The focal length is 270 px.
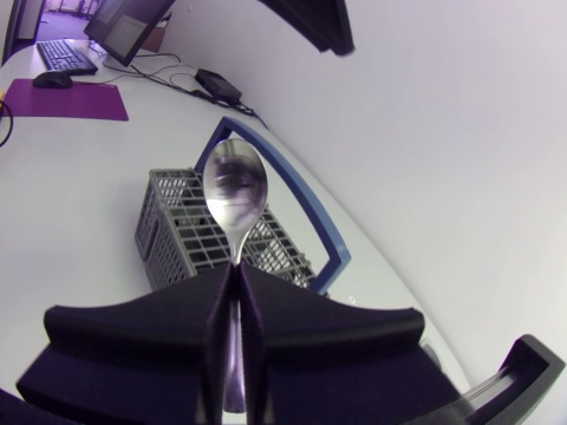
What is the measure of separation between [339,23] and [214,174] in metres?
0.109

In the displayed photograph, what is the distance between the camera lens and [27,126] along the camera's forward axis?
1.107 ft

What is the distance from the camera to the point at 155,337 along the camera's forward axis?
0.037 metres

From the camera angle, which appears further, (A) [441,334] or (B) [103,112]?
(A) [441,334]

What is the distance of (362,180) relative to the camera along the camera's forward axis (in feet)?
2.581

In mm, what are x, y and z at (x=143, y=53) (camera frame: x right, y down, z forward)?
(-677, -808, 1044)

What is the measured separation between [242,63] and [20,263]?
1.176 meters

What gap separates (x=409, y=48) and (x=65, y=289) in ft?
3.069

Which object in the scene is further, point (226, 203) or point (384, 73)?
point (384, 73)

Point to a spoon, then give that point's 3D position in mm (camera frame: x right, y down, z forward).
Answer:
(233,188), at (-21, -10, 110)

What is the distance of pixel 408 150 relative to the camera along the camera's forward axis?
0.681 metres

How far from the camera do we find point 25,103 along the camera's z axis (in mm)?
367

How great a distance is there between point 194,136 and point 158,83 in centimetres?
39.3

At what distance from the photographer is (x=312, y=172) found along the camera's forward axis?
2.966ft

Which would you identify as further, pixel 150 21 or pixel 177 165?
pixel 150 21

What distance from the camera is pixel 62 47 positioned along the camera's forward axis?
63.2 cm

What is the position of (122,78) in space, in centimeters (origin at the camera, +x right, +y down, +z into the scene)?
(-54.3, -46.8, 72.2)

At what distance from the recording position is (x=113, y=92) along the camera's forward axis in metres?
0.615
